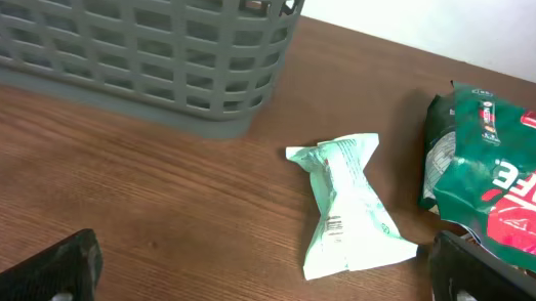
Suppose you trimmed away the right half of the picture. Would most of the green coffee bag at (514, 182) remain? Answer in JSON.
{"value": "no"}

To bring the pale green packet at (347, 205) and the gripper together by moving only the gripper, which way should it go in the camera view: left or right? Answer in JSON.
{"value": "right"}

